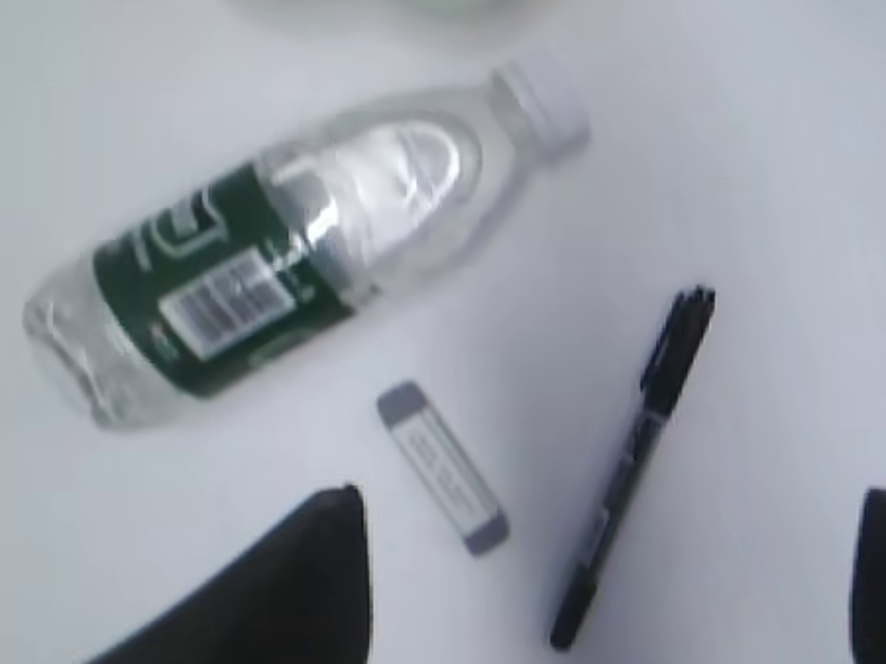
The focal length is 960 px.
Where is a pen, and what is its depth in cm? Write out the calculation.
Position in the image: (672, 362)
Edge pixels: (552, 644), (702, 289)
Size in pixels = sqrt((702 - 552)**2 + (644 - 289)**2) = 385 px
Physical size ~ 13.5 cm
Distance = focal length * physical size / size in pixels = 960 * 13.5 / 385 = 33.7 cm
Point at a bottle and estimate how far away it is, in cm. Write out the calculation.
Position in the image: (366, 205)
Edge pixels: (51, 376), (573, 92)
Size in pixels = sqrt((573 - 51)**2 + (376 - 92)**2) = 594 px
Physical size ~ 17.6 cm
Distance = focal length * physical size / size in pixels = 960 * 17.6 / 594 = 28.4 cm
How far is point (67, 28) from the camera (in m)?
0.320
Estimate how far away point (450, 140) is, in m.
0.291
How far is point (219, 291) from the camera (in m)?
0.272
